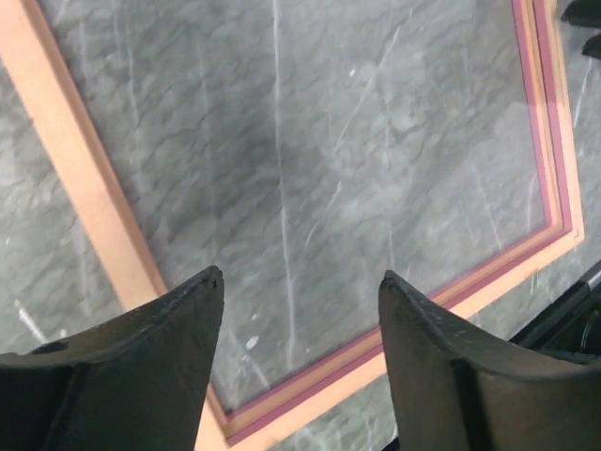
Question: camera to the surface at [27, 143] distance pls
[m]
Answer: 0.184 metres

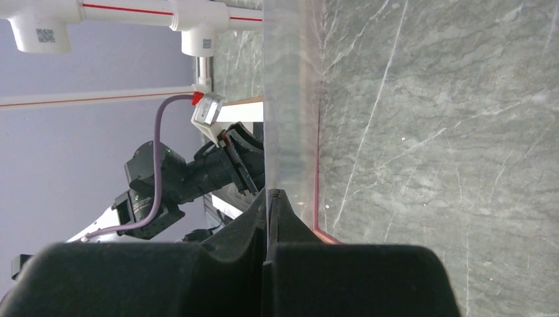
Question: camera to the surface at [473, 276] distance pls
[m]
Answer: 0.271 metres

